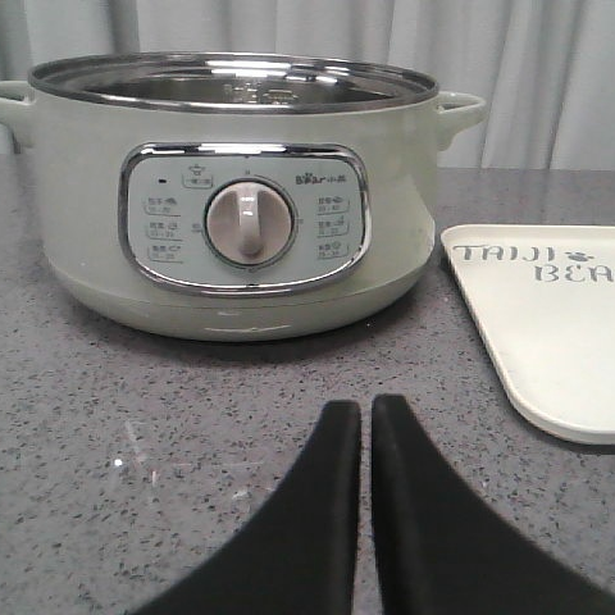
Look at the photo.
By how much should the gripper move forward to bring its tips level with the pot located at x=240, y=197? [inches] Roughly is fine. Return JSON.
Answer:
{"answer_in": 7}
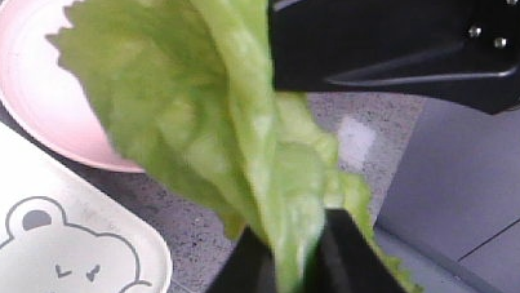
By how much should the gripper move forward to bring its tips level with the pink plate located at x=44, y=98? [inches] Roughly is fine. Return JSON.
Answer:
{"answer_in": 13}
